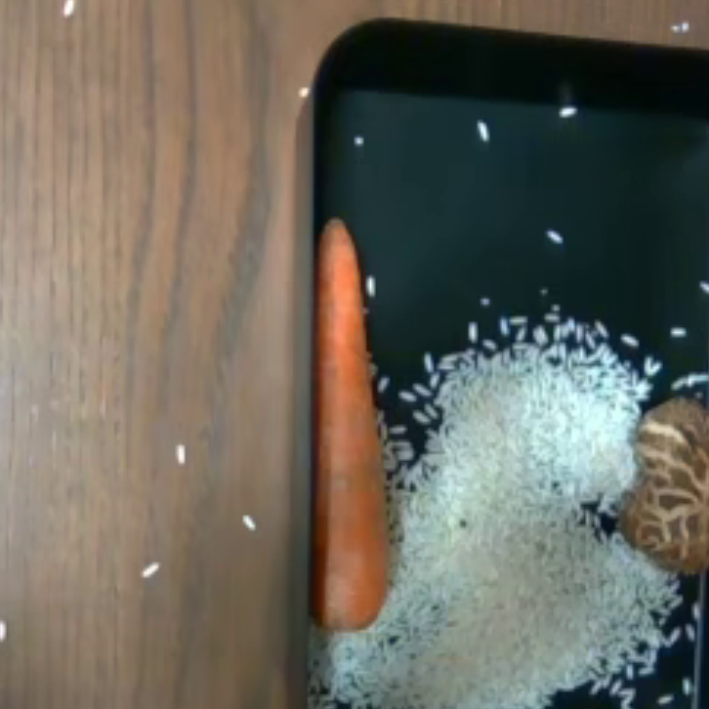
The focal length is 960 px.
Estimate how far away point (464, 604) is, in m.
0.347
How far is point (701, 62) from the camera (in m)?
0.317
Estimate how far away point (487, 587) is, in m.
0.348
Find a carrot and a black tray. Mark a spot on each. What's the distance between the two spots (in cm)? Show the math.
Carrot: pixel (347, 458), depth ≈ 31.1 cm
Black tray: pixel (672, 183), depth ≈ 35.4 cm
Offset across the image ≈ 16.3 cm
Depth offset = 35.4 - 31.1 = 4.3 cm
Total distance = sqrt(offset across the image^2 + depth offset^2) = sqrt(16.3^2 + 4.3^2) = 16.9 cm
